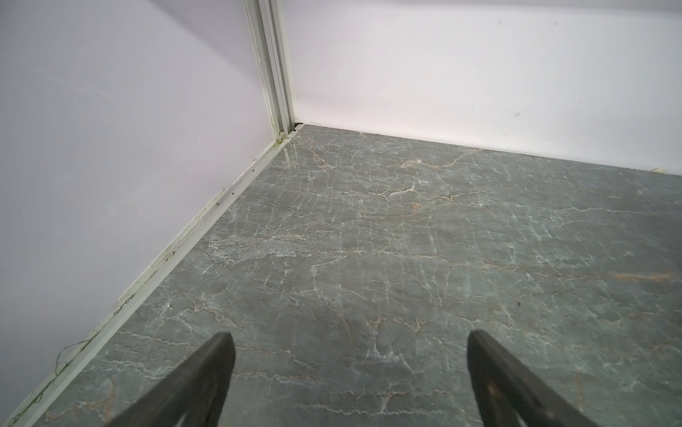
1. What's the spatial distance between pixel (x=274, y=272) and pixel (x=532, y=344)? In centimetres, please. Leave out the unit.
22.1
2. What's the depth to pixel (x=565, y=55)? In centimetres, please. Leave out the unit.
31.0
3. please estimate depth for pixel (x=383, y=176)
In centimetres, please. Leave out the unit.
33.0
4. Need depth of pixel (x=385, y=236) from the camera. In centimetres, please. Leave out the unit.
25.9
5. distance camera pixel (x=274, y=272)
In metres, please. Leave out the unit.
0.232
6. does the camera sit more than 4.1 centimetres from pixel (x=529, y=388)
yes
